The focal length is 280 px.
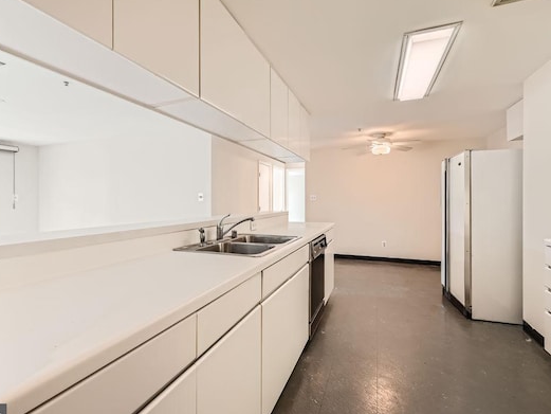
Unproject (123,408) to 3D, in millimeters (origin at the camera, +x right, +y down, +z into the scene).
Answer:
(-344, 453, 646)

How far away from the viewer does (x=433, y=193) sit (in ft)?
18.2

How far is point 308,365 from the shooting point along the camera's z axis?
214cm

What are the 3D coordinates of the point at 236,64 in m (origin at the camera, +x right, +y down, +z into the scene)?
(-0.26, -0.95, 1.87)

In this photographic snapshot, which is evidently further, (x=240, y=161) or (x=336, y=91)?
(x=240, y=161)

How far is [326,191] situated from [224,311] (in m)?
5.44

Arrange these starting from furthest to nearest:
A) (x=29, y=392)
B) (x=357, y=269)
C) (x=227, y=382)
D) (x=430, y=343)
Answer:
(x=357, y=269), (x=430, y=343), (x=227, y=382), (x=29, y=392)

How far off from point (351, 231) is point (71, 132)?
5.41 metres

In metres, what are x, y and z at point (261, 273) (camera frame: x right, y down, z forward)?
(-0.07, 0.33, 1.40)

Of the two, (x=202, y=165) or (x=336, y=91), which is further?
(x=202, y=165)

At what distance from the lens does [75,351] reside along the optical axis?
1.87ft

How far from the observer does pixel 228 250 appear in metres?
2.08

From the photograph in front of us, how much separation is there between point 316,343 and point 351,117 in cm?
294

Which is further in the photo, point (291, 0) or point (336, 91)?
point (336, 91)

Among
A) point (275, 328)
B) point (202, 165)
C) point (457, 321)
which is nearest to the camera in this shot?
point (275, 328)

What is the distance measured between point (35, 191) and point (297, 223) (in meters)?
5.36

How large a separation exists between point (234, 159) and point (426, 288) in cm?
328

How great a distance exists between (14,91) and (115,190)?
1959 mm

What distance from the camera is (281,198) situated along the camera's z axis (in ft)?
18.6

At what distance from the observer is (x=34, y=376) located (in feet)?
1.60

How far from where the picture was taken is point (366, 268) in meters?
5.27

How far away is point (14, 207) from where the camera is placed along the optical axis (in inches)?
210

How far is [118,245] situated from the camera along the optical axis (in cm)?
136
